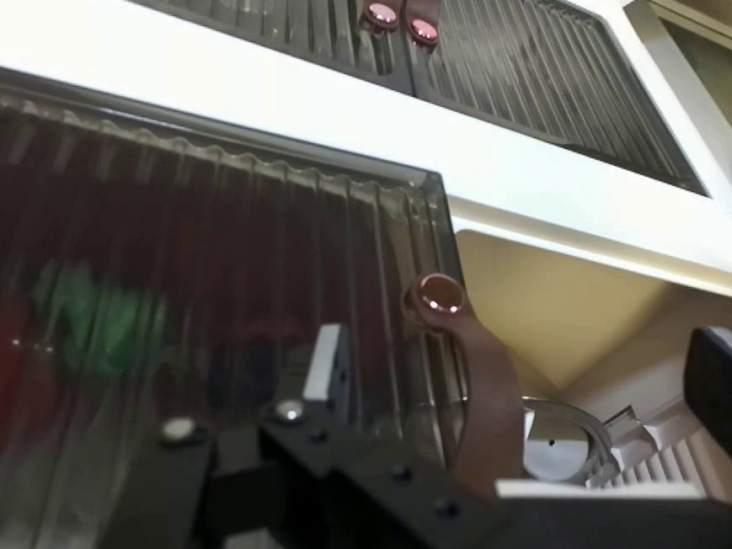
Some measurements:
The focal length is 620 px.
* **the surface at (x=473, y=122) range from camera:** 28 centimetres.
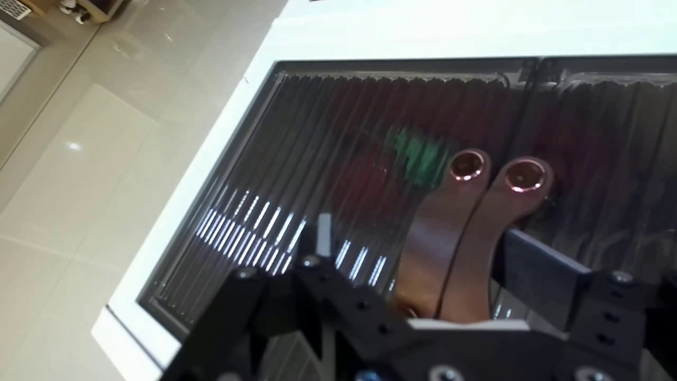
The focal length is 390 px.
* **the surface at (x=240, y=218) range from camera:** 26 centimetres.
